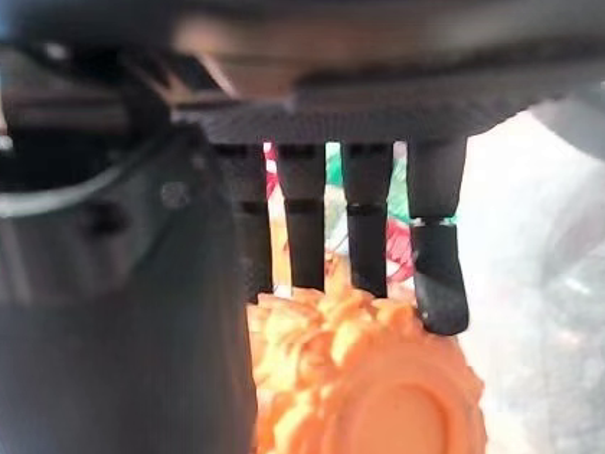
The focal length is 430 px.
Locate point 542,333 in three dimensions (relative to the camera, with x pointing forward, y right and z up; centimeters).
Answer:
(61.2, 35.4, -15.7)

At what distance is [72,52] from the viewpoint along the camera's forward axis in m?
0.049

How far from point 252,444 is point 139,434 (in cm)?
2.8

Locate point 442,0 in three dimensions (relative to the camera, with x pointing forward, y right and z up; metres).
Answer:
(0.045, 0.014, 0.023)

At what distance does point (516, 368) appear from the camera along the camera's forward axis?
625 millimetres

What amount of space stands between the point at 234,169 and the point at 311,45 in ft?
0.261

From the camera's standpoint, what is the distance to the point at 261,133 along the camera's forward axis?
0.272ft

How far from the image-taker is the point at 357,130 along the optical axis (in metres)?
0.079

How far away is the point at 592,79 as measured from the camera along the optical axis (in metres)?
0.056

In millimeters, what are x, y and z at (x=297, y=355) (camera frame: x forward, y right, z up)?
(104, -1, -32)

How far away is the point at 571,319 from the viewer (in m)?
0.583

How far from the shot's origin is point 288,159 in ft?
0.441

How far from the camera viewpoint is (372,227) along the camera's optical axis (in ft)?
0.487

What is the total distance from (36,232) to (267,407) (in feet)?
0.243

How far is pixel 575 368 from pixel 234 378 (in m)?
0.629

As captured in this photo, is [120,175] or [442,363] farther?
[442,363]

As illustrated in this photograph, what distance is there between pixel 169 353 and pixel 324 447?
59 mm

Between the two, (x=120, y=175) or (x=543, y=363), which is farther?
(x=543, y=363)

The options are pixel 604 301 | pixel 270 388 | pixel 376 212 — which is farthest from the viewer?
pixel 604 301

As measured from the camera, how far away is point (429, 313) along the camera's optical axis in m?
0.118

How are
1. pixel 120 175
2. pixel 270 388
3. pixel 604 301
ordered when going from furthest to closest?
pixel 604 301 > pixel 270 388 > pixel 120 175

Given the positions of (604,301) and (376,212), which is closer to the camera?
(376,212)
